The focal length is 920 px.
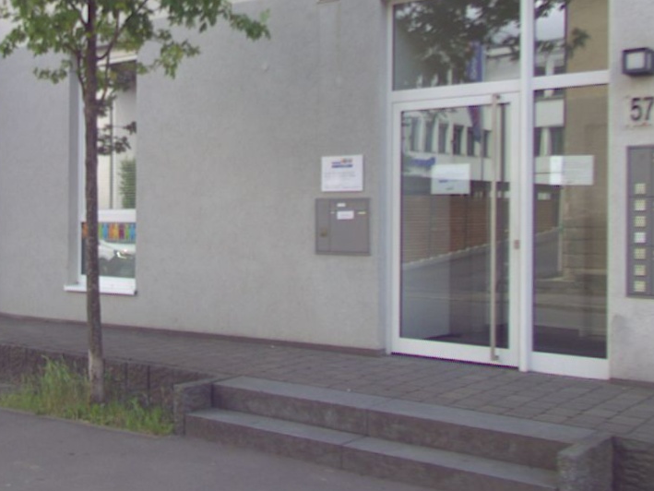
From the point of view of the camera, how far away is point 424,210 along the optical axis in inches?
341

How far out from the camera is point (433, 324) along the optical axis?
29.0ft

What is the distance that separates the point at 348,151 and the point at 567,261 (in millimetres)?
3132

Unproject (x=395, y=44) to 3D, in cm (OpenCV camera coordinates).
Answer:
(56, -166, 813)

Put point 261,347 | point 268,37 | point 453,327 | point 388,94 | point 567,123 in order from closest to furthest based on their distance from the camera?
1. point 268,37
2. point 388,94
3. point 261,347
4. point 453,327
5. point 567,123

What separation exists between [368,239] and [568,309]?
304cm

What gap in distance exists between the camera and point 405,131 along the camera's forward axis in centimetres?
808

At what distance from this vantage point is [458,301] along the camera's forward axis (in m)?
9.47

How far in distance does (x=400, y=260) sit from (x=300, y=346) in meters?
1.18

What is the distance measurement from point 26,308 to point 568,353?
6.04 metres

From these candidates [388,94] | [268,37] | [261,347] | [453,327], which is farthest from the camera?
[453,327]

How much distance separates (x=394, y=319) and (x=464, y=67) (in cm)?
271

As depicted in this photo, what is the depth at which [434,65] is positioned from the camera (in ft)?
29.1

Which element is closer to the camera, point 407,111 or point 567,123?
point 407,111

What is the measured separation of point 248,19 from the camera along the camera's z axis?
8.75 metres

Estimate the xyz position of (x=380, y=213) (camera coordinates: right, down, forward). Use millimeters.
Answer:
(423, -263, 8087)

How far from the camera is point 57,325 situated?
1000 cm

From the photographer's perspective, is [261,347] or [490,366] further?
[261,347]

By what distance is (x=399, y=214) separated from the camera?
8.15 meters

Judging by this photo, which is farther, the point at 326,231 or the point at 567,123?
the point at 567,123

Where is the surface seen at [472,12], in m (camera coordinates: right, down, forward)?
(1.33, -2.14, 9.17)

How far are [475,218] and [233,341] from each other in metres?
2.93

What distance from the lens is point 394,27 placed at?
26.6ft
